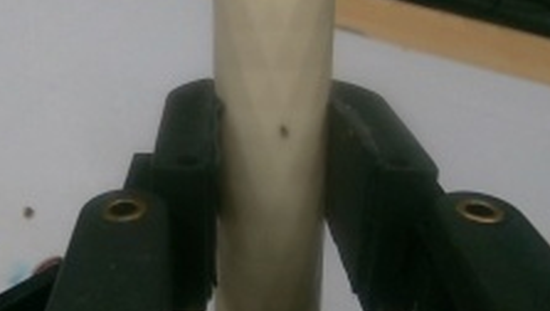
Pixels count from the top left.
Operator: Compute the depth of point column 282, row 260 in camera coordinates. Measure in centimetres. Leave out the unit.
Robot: 9.8
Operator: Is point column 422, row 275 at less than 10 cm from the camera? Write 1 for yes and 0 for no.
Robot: 1
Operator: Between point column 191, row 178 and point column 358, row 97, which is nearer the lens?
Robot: point column 191, row 178
